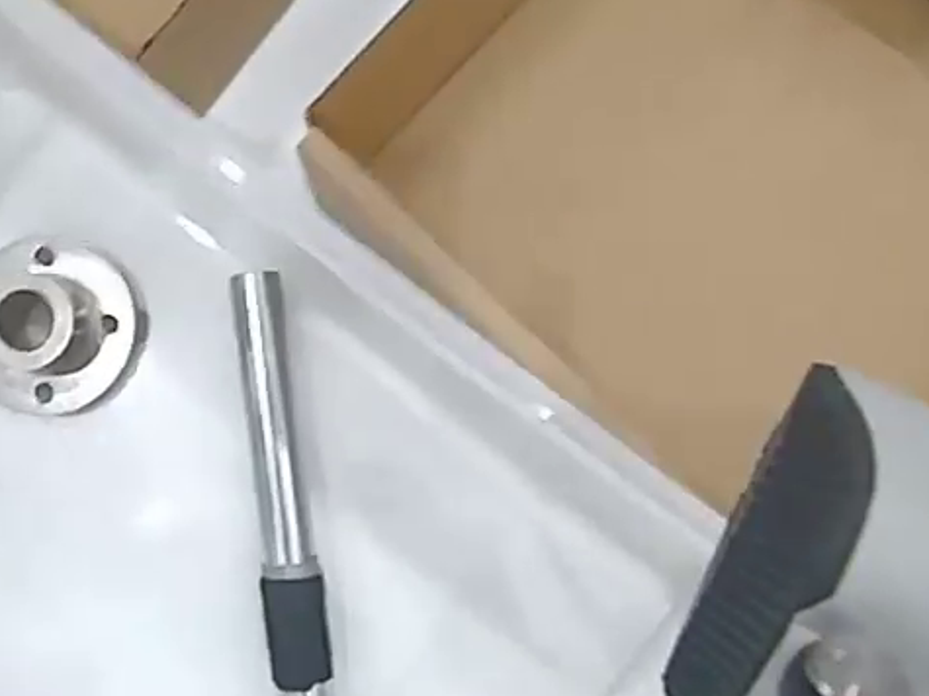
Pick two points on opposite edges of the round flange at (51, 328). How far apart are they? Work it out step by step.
True size ≈ 5.3 cm
Edge pixels: (37, 413), (66, 246)
Apparent size = sqrt((66 - 37)^2 + (413 - 246)^2) = 169 px
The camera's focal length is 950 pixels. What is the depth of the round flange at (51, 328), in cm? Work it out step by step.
Distance = focal length * true size / apparent size = 950 * 5.3 / 169 = 29.8 cm
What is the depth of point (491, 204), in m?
0.301
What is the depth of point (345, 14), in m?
0.303
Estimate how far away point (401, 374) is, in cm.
29.0
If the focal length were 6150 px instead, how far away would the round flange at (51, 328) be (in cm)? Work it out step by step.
Distance = focal length * true size / apparent size = 6150 * 5.3 / 169 = 192.9 cm
